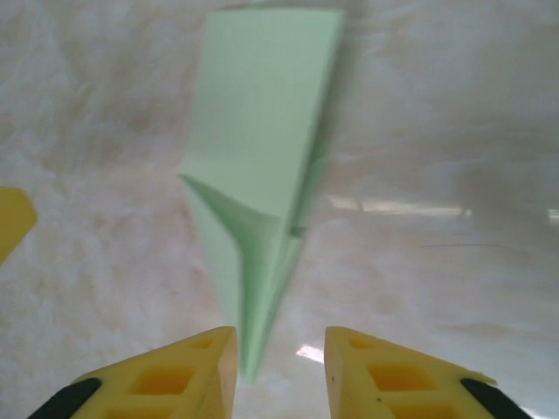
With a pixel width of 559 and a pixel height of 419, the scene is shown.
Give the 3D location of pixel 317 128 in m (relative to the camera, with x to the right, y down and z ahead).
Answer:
(0.018, -0.040, 0.164)

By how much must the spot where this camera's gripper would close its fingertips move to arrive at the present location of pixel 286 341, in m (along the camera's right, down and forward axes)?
(0.003, 0.031, 0.083)

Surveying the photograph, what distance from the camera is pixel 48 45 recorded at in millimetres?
285

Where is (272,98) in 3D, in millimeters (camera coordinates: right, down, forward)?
(-4, -59, 175)

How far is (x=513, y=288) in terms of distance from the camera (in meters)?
0.13

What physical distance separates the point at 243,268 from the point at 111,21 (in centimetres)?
20.0

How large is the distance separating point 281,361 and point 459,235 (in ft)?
0.35

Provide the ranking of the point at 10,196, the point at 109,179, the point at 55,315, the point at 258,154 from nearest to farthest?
the point at 10,196, the point at 258,154, the point at 109,179, the point at 55,315

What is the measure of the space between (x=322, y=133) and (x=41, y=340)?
0.32 meters

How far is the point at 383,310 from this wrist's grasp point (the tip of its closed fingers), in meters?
0.07

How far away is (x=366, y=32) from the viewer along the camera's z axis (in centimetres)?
15.0

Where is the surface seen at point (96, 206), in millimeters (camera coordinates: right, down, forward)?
(-138, -5, 257)

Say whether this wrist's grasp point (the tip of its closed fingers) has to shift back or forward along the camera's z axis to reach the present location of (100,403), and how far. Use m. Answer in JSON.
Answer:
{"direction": "back", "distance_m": 0.036}

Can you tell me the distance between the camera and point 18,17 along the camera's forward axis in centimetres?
30.9

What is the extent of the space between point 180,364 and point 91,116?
9.68 inches

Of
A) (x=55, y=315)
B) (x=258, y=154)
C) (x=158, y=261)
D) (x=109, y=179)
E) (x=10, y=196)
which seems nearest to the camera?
(x=10, y=196)

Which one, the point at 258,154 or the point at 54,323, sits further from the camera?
the point at 54,323

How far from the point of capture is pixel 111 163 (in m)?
0.25

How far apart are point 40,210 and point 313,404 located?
0.28 metres

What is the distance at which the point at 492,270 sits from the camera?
0.13 m

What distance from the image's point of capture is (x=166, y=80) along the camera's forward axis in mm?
214

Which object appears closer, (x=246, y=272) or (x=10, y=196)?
(x=10, y=196)

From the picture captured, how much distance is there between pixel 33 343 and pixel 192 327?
21.4 centimetres

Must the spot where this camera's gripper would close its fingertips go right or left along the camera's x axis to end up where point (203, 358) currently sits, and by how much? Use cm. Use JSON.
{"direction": "left", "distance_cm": 1.7}

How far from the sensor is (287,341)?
17.7 centimetres

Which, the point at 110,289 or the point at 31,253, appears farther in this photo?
the point at 31,253

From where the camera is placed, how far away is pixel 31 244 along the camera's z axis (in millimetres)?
312
